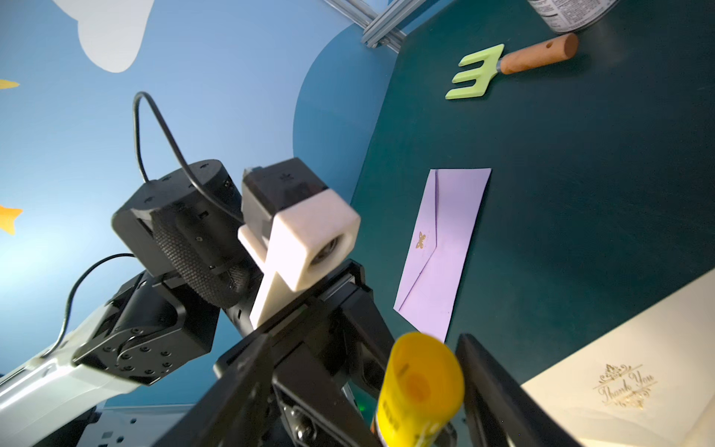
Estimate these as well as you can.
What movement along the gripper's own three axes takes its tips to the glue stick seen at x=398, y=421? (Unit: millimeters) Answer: 8 mm right, 6 mm down and 18 mm back in the hand's frame.
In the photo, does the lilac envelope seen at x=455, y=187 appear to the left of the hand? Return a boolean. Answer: false
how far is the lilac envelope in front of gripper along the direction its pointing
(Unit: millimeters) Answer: 274 mm along the approach axis.
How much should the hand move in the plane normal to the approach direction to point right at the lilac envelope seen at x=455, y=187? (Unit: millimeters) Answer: The in-plane displacement from the gripper axis to the lilac envelope seen at x=455, y=187 amounts to 133 mm right and 47 mm down.
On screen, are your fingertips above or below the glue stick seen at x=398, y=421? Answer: In the camera image, the fingertips are above the glue stick seen at x=398, y=421.
